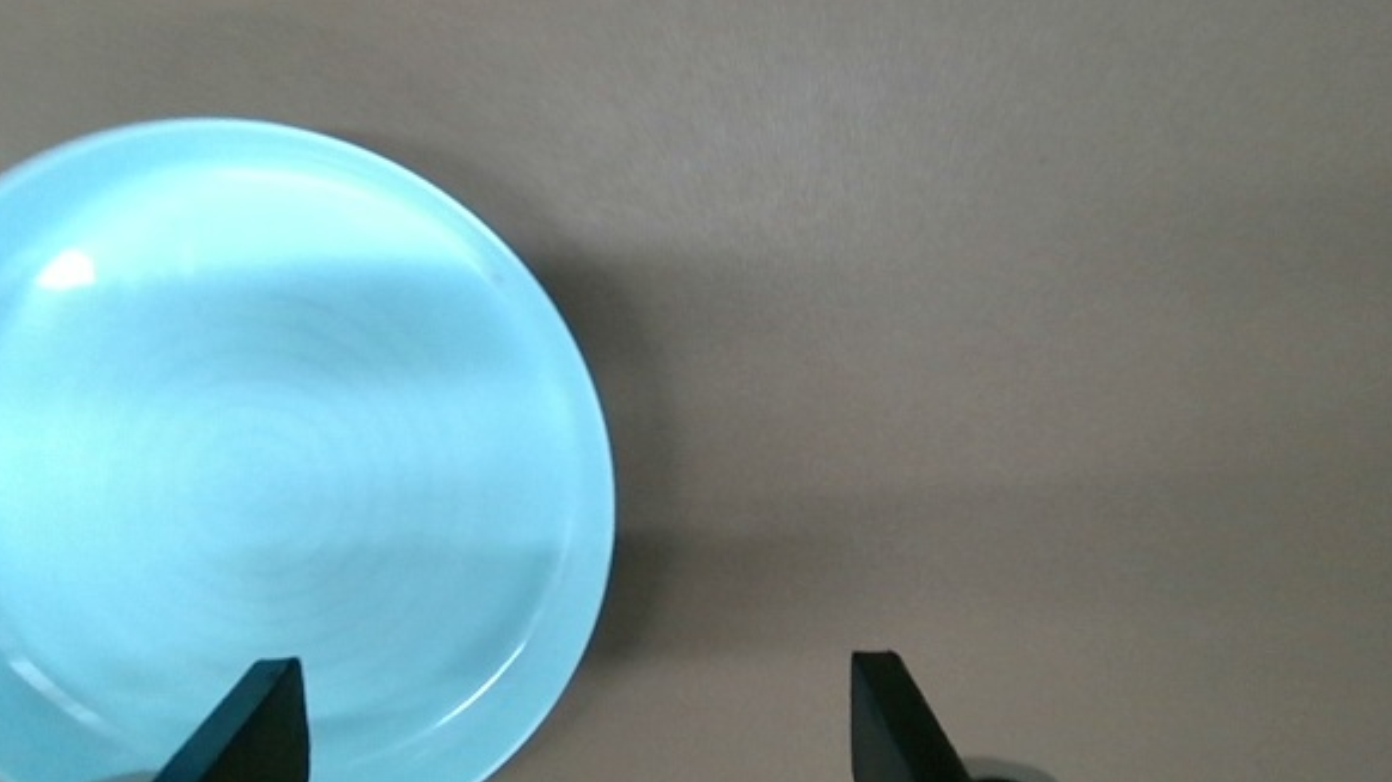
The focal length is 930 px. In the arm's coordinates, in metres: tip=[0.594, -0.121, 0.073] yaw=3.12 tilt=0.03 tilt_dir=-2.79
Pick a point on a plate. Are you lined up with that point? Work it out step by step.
Plate: at (221, 398)
Going straight down, the gripper lands at: (587, 536)
Gap right in the picture ≈ -0.094 m
Gap up in the picture ≈ 0.037 m
Picture right, in the arm's axes = (cos(yaw), sin(yaw)) = (cos(3.12), sin(3.12)) = (-1.000, 0.022)
Picture up, in the arm's axes = (-sin(yaw), cos(yaw)) = (-0.022, -1.000)
Move = gap right * picture right + gap up * picture up = -0.094 * (-1.000, 0.022) + 0.037 * (-0.022, -1.000) = (0.093, -0.039) m
Goal = tip + move = (0.594, -0.121) + (0.093, -0.039) = (0.687, -0.160) m
Distance to move = sqrt(0.093^2 + (-0.039)^2) = 0.101 m
Lined up (within 0.02 m)? 0.101 >= 0.02, so no
